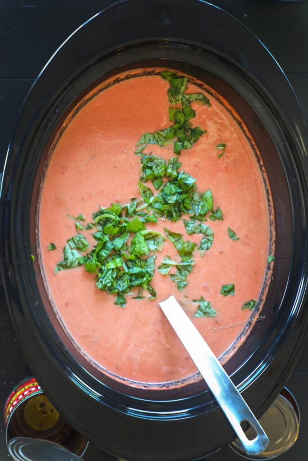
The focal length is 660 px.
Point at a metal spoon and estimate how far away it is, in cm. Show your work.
Location: (216, 377)
Endpoints: (166, 300), (262, 450)
Span in pixels = sqrt((262 - 166)**2 + (450 - 300)**2) = 178 px
True span ~ 14.8 cm
Depth = focal length * true span / span in pixels = 660 * 14.8 / 178 = 54.9 cm
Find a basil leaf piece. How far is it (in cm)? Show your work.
Location: (69, 259)
Endpoints: (56, 273), (76, 250)
Span in pixels = sqrt((76 - 56)**2 + (273 - 250)**2) = 30 px
True span ~ 2.9 cm
Depth = focal length * true span / span in pixels = 660 * 2.9 / 30 = 63.8 cm
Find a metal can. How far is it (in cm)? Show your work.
Location: (38, 418)
Endpoints: (8, 397), (84, 451)
Span in pixels = sqrt((84 - 8)**2 + (451 - 397)**2) = 93 px
True span ~ 9.1 cm
Depth = focal length * true span / span in pixels = 660 * 9.1 / 93 = 64.6 cm
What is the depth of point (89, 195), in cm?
60.6
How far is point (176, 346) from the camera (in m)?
0.626
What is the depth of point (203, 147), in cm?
62.5
